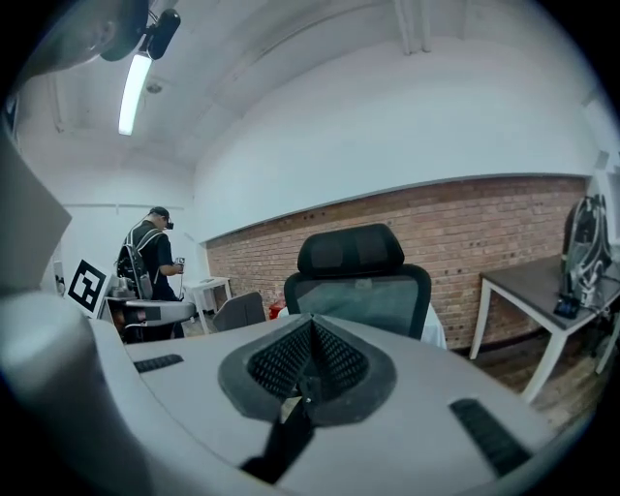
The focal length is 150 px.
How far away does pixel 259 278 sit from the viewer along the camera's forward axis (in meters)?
1.693

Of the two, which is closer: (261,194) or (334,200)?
(334,200)

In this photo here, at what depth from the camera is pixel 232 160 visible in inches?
62.77

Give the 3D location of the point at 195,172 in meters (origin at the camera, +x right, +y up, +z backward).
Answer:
(-2.295, 1.446, -2.281)

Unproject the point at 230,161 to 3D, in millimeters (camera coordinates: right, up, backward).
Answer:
(-1063, 1116, -1632)

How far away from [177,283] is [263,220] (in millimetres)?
2218

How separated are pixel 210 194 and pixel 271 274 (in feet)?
5.282

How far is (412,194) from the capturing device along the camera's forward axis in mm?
877

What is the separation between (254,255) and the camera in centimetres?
170.4

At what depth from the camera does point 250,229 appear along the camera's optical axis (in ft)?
5.585

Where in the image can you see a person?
(150, 253)

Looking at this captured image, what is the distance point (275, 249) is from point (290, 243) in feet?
0.675

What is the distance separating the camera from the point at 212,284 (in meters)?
1.798

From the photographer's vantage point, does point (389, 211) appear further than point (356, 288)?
Yes

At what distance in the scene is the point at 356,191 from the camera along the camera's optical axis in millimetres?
959

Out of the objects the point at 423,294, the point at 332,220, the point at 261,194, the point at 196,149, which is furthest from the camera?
the point at 196,149

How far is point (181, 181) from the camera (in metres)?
2.140

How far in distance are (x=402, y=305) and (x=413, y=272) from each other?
0.354 feet
